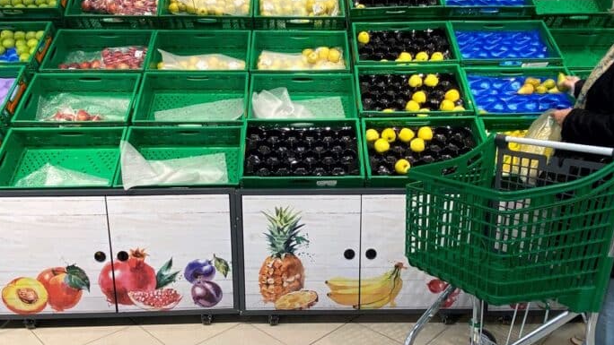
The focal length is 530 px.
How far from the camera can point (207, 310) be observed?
3077 millimetres

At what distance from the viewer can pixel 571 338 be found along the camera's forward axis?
2.97 metres

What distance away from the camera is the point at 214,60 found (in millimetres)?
3634

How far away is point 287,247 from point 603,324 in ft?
5.14

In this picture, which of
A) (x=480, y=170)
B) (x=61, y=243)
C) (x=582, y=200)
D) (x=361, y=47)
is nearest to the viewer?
(x=582, y=200)

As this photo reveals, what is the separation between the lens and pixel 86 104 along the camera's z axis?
3477 millimetres

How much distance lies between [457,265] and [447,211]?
0.20m

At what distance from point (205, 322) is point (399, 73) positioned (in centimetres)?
194

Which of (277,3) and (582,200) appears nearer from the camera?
(582,200)

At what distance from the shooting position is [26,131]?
3165 mm

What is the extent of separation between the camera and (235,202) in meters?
2.89

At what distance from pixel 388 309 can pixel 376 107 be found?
1.19 meters

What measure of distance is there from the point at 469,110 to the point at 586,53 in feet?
4.22

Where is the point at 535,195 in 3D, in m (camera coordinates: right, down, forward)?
(0.77, 0.08, 1.80)

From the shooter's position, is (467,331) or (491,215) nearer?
(491,215)

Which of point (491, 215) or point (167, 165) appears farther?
point (167, 165)

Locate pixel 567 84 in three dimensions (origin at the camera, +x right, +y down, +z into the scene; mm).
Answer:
(1289, -436, 2619)

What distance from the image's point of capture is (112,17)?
3707mm

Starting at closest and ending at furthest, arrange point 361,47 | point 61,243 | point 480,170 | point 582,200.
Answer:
1. point 582,200
2. point 480,170
3. point 61,243
4. point 361,47

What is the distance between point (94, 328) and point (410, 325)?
182 centimetres

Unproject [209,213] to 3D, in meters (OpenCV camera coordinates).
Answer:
(-0.52, 0.22, 2.89)

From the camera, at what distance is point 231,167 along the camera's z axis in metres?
3.19

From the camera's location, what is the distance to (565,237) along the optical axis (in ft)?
6.63
